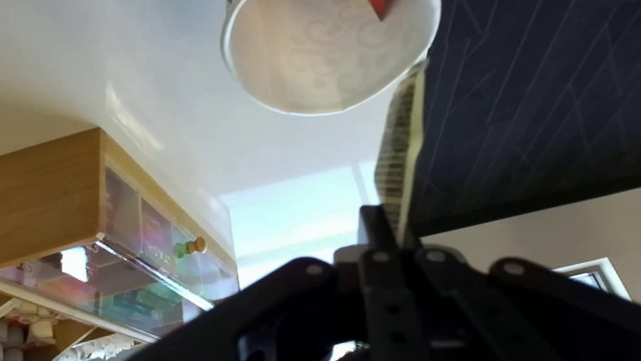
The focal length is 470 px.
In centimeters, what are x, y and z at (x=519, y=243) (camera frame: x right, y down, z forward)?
(123.0, 38.9, 300.0)

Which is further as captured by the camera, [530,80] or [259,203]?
[530,80]

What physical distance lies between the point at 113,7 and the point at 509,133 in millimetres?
2200

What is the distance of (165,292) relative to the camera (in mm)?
458

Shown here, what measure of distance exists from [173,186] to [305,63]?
0.268 meters

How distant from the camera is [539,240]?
9.824ft

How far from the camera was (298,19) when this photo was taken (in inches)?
9.56

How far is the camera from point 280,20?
240mm

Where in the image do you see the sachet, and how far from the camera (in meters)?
(398, 149), 0.151 meters

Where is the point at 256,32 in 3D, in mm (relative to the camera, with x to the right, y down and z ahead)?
(-30, -70, 223)

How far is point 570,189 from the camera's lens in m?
2.955

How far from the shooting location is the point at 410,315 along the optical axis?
96mm

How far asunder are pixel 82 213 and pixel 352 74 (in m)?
0.221

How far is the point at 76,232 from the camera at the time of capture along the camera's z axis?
0.319 meters

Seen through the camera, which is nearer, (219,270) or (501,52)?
(219,270)

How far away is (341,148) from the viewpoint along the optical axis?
464 millimetres

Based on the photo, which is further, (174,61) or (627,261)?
(627,261)

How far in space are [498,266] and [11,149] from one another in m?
0.374
